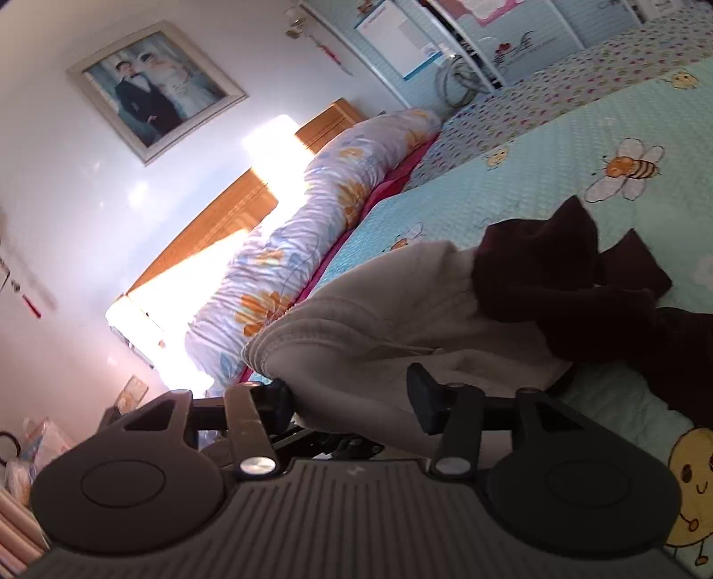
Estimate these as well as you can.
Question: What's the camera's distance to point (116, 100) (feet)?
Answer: 3.8 ft

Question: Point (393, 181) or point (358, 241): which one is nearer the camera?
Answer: point (358, 241)

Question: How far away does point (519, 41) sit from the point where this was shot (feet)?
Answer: 5.1 ft

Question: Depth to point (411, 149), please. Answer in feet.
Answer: 4.6 ft

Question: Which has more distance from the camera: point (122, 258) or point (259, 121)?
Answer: point (259, 121)

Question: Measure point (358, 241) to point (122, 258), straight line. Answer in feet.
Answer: 3.3 ft

